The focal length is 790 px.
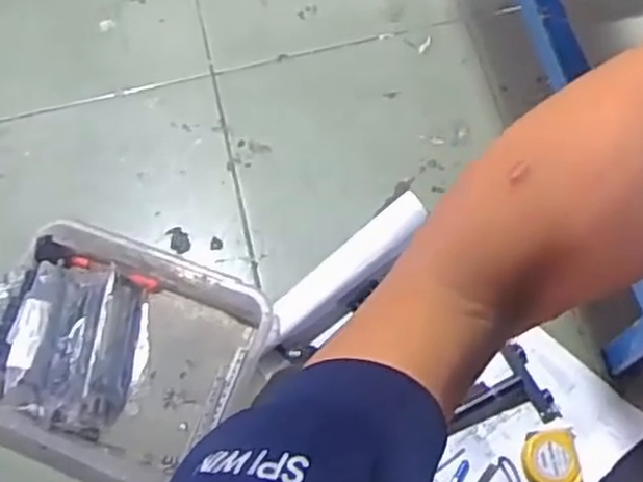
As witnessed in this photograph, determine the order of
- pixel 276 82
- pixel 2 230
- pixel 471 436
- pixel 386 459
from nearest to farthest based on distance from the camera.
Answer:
pixel 386 459, pixel 471 436, pixel 2 230, pixel 276 82

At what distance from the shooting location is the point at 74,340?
0.928m

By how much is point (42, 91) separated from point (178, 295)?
393 mm

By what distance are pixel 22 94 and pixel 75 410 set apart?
484 millimetres

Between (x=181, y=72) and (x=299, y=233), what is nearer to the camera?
(x=299, y=233)

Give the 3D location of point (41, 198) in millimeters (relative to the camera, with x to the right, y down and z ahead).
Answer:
(-384, -58, 1080)

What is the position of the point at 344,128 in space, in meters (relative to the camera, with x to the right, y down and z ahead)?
(0.034, -0.162, 1.148)

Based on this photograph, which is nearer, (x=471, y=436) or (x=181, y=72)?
(x=471, y=436)

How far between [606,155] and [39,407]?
31.40 inches

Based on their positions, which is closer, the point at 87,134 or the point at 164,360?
the point at 164,360

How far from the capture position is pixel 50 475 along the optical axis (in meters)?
0.901

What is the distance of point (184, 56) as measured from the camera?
3.875ft

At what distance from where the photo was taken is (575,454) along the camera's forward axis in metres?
0.920

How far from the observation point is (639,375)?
0.971 m

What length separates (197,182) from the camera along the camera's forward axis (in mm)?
1089

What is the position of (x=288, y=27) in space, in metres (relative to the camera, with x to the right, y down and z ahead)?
(-0.050, -0.325, 1.213)

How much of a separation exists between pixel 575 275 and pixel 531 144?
0.164 ft

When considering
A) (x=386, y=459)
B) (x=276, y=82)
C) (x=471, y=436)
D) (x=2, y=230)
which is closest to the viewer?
(x=386, y=459)

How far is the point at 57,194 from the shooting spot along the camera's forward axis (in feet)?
3.565

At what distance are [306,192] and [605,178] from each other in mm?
859

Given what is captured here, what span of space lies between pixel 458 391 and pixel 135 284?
28.61 inches

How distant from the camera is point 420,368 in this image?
0.291 metres

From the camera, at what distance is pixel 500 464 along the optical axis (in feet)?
3.032
